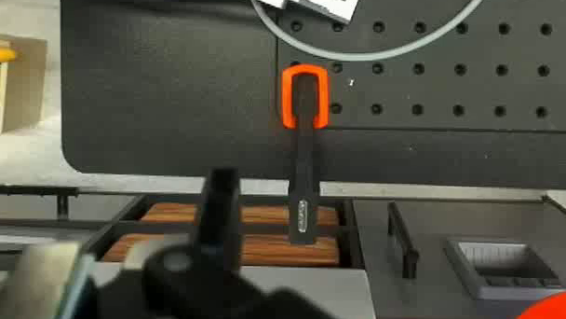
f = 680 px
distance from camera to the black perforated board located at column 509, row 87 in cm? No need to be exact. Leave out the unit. 41
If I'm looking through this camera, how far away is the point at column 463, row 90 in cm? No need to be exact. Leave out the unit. 41
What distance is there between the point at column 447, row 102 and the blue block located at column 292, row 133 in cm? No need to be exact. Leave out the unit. not found
